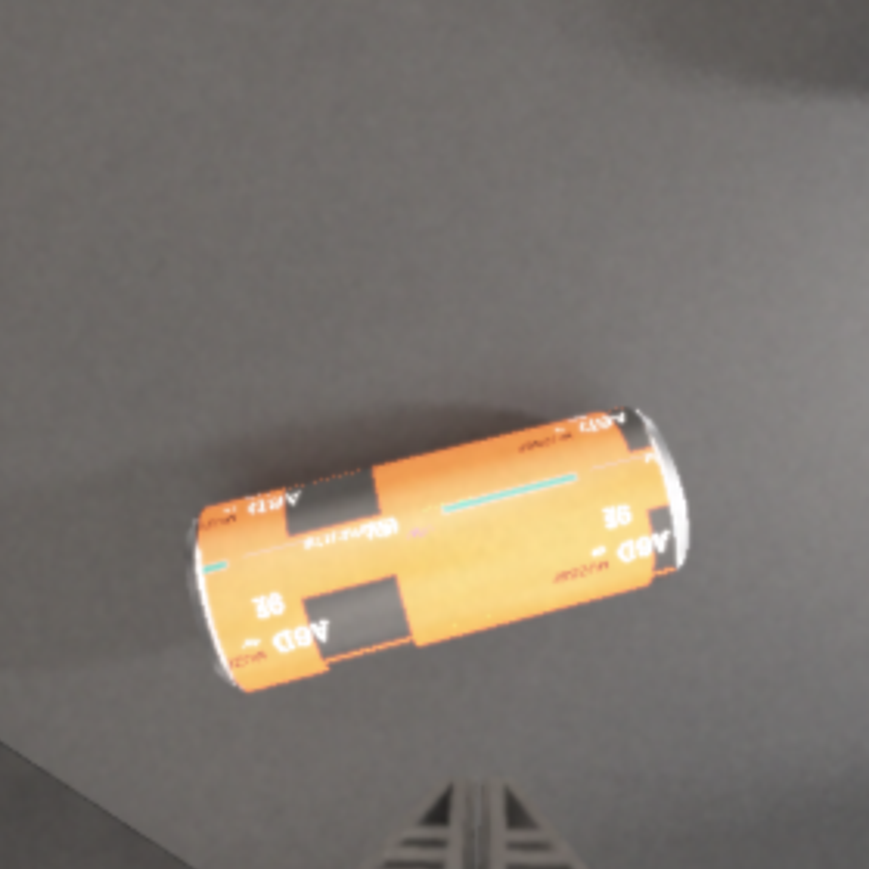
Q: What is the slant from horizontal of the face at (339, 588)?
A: 5°
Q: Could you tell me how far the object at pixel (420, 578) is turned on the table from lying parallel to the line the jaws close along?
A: 15°
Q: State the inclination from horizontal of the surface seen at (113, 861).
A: 90°
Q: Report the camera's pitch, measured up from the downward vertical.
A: 8°
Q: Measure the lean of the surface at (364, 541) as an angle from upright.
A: 62°
